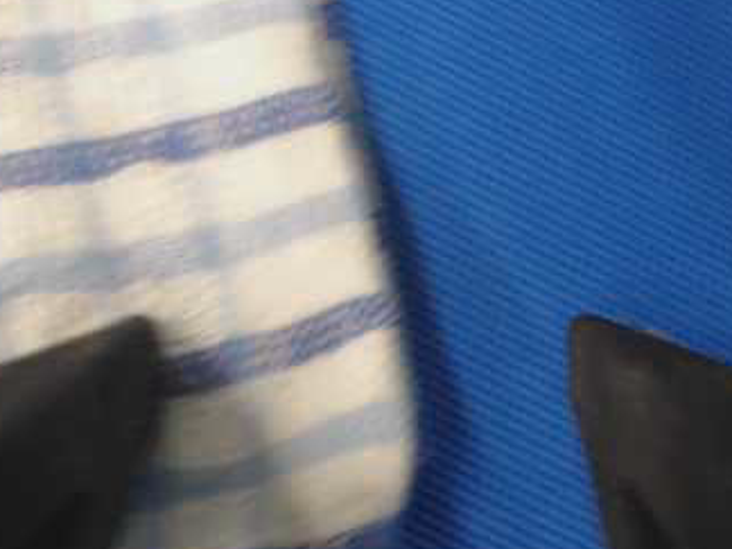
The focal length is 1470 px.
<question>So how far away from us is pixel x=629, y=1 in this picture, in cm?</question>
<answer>Close to 18.4cm.</answer>
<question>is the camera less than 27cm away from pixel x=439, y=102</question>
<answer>Yes</answer>
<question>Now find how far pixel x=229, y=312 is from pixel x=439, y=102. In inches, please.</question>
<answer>That's roughly 1.5in.</answer>
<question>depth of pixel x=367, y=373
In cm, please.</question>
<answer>The depth is 16.1cm.</answer>
